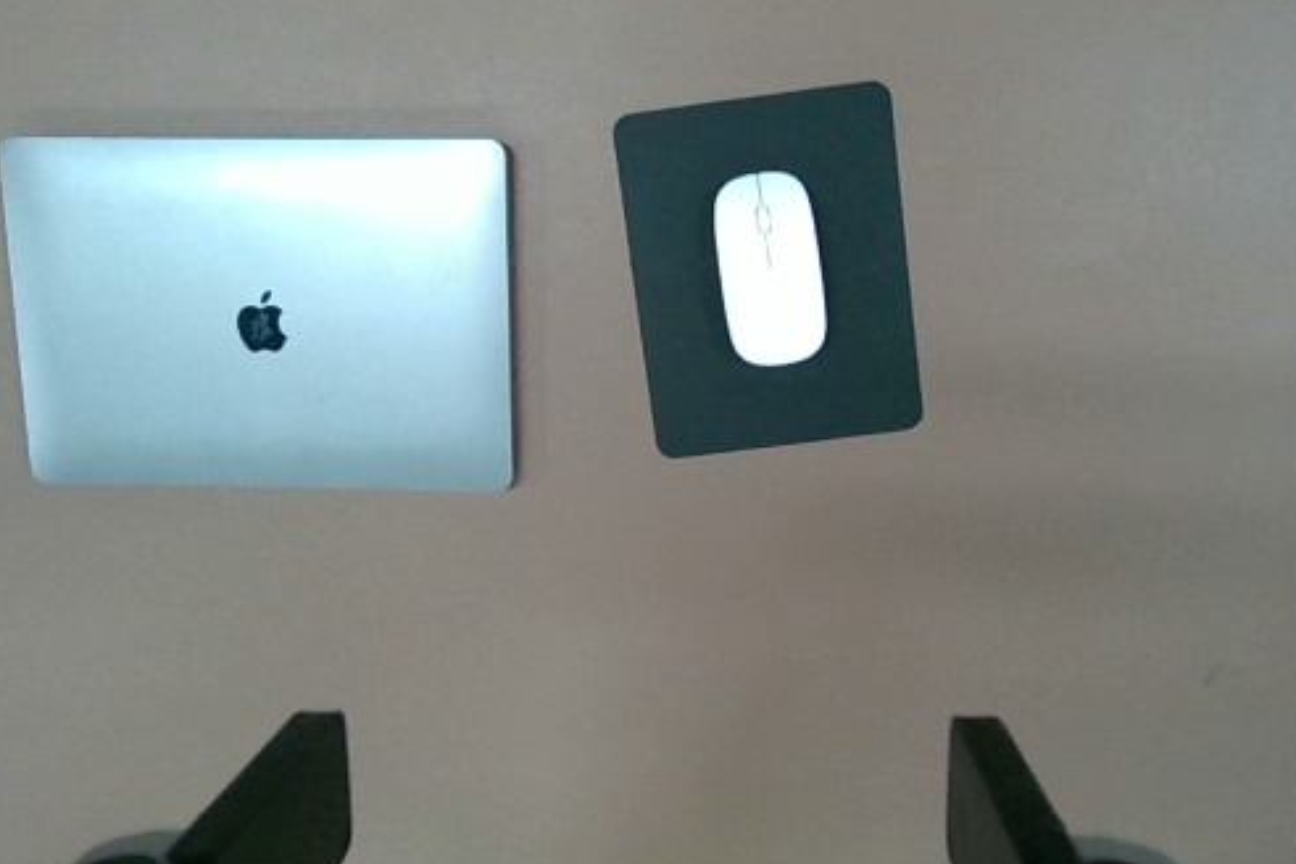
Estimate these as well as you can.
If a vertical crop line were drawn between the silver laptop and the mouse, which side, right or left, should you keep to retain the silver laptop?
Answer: left
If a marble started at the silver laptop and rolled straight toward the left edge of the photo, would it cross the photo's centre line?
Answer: no
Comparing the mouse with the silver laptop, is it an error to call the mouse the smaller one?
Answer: no
